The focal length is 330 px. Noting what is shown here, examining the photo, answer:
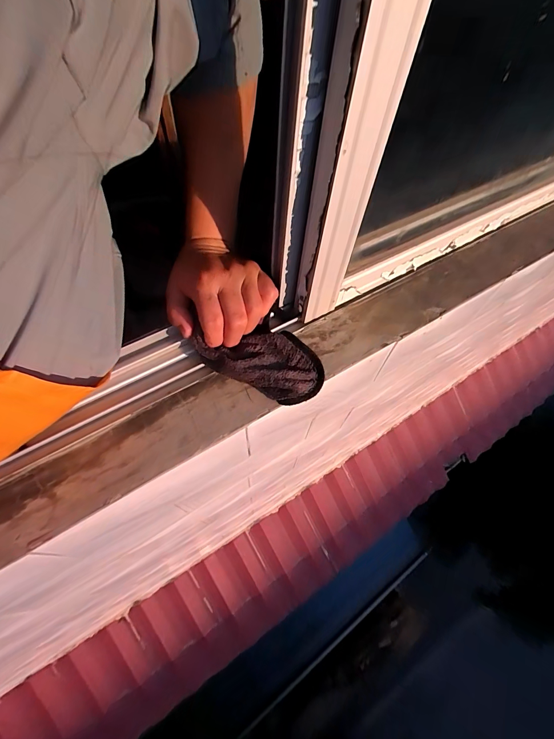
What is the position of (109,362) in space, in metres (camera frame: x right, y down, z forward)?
(-0.160, -0.007, 0.315)

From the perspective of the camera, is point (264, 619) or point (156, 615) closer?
point (156, 615)

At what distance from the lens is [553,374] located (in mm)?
1504

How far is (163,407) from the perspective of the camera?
0.328 meters

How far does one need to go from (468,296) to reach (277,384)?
28.3cm

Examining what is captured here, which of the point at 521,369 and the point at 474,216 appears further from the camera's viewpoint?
the point at 521,369

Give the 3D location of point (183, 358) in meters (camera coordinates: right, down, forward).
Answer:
(-0.102, -0.011, 0.357)

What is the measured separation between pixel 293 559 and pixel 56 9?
121.7 centimetres

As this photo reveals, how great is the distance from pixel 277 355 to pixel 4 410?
0.226 meters

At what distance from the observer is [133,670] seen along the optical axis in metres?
0.899

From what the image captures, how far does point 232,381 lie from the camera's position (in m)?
0.344

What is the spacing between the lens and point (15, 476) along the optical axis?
0.289m

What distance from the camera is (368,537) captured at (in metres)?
1.180

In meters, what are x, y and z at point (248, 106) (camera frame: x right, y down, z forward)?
(-0.027, -0.253, 0.317)

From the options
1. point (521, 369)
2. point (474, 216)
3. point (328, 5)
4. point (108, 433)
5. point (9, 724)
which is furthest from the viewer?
point (521, 369)

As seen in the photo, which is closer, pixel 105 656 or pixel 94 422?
pixel 94 422

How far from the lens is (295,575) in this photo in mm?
1092

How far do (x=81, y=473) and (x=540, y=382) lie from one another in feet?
5.969

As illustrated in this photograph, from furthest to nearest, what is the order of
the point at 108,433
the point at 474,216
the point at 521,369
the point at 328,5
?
the point at 521,369
the point at 474,216
the point at 108,433
the point at 328,5

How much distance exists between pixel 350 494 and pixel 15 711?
1.062 meters

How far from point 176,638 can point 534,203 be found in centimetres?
128.3

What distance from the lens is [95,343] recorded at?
0.945 ft

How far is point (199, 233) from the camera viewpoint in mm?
349
